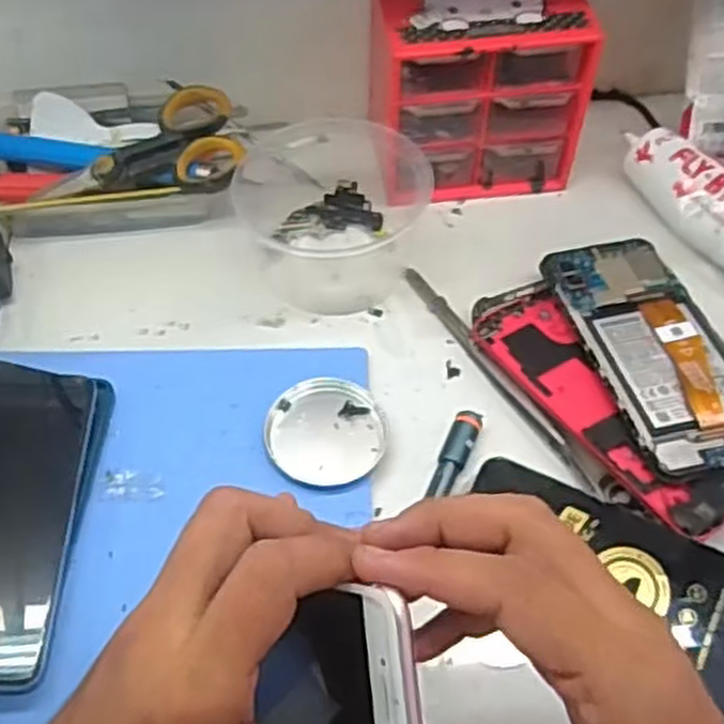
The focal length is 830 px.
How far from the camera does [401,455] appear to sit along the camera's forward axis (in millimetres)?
451

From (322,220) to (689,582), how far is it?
0.304 meters

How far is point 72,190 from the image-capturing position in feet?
1.696

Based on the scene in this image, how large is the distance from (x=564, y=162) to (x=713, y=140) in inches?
4.00

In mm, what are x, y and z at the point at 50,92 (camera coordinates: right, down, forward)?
(-215, -186, 557)

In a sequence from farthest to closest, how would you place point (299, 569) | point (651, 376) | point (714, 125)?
1. point (714, 125)
2. point (651, 376)
3. point (299, 569)

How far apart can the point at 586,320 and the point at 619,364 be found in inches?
1.39

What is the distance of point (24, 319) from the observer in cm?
50.8

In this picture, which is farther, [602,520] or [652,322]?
[652,322]

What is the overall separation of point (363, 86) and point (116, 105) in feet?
0.578

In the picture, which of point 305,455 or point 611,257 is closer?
point 305,455

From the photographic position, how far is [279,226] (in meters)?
0.547

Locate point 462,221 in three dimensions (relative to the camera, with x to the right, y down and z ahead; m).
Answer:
(0.067, -0.094, 0.561)

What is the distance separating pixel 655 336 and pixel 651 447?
0.233 ft

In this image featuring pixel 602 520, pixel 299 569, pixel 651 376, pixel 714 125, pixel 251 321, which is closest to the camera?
pixel 299 569

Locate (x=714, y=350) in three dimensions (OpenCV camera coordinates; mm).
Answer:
(189, -7, 462)

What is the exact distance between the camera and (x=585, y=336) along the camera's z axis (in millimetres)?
473

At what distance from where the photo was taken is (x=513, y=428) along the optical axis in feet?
1.509

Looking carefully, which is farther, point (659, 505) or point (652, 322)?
point (652, 322)

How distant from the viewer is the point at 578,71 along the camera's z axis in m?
0.511

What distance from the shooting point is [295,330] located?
0.501 m

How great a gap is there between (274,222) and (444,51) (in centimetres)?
15.3

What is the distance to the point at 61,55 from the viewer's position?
55.3 centimetres
